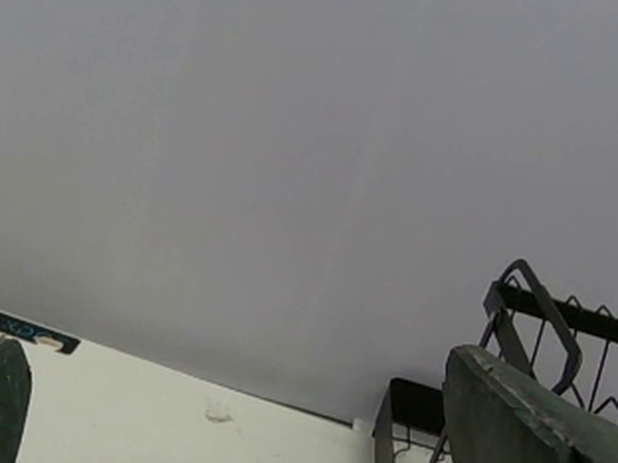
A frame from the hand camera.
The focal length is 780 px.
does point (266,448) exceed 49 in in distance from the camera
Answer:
no
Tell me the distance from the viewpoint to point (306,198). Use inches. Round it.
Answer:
29 in
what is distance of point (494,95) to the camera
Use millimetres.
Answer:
703 mm
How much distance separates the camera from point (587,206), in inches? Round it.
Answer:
29 in
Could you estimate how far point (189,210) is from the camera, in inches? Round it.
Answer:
29 in
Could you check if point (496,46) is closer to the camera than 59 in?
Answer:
yes
